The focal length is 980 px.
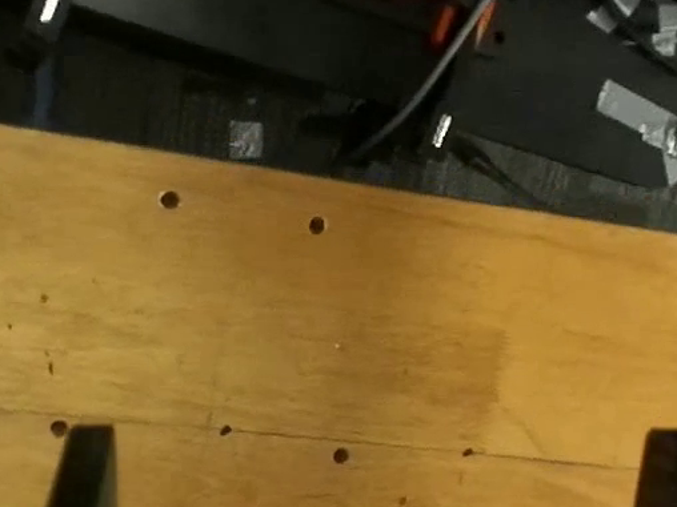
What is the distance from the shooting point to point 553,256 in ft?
1.883

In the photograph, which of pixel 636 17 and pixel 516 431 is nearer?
pixel 516 431

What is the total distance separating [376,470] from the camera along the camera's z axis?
0.559 m

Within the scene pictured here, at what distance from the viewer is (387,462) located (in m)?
0.561

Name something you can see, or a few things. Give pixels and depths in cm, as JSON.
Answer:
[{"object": "table", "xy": [204, 336], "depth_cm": 51.5}]

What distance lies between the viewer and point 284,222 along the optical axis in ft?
1.708

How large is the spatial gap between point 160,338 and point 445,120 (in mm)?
229

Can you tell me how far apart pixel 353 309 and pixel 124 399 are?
134mm

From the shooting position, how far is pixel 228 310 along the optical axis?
1.697 feet

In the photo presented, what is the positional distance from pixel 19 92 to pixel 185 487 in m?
0.936

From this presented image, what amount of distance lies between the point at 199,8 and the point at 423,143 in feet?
0.512

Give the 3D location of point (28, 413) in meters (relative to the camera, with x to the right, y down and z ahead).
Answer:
(-0.161, 0.083, 0.489)

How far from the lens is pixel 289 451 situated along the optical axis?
1.772 feet

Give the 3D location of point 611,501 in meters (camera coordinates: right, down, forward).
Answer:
(0.162, 0.151, 0.611)

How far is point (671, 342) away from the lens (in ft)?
1.990

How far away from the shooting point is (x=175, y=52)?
1.969ft

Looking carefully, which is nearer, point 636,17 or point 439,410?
point 439,410

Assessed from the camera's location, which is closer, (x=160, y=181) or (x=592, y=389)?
(x=160, y=181)
